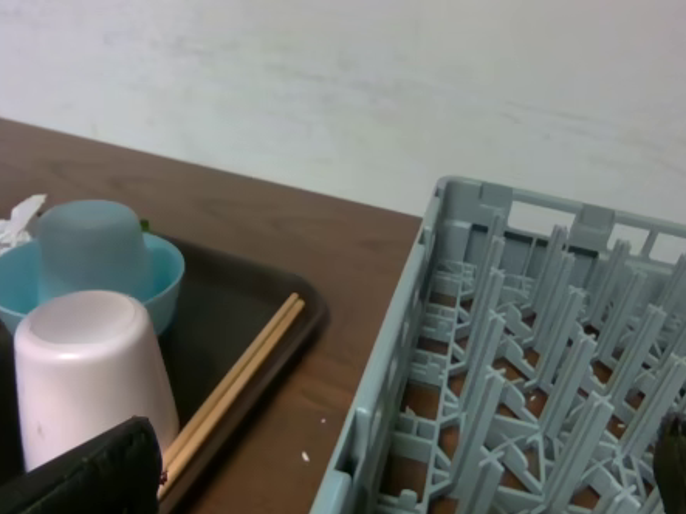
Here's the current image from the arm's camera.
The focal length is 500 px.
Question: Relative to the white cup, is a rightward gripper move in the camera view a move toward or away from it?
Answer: away from

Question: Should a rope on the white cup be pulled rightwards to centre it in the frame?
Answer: yes

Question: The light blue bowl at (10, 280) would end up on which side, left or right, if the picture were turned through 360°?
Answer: left

